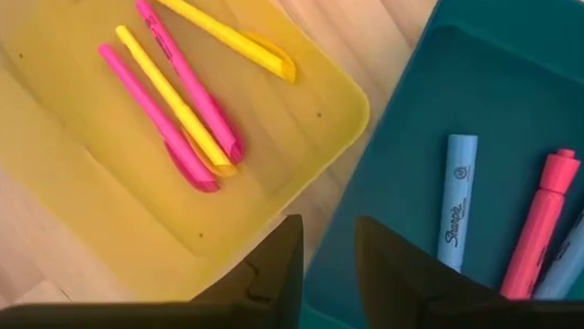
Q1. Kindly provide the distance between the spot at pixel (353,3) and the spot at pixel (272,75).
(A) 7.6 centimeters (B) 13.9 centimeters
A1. A

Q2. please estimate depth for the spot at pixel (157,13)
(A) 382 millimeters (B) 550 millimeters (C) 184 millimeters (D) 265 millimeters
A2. D

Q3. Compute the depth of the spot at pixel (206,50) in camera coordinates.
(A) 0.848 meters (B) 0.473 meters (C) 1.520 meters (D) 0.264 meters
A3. D

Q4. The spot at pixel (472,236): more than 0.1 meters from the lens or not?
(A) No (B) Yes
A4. B

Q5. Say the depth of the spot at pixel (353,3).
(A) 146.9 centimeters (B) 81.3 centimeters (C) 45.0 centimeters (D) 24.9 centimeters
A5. D

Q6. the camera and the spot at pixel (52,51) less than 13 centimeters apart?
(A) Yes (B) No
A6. B

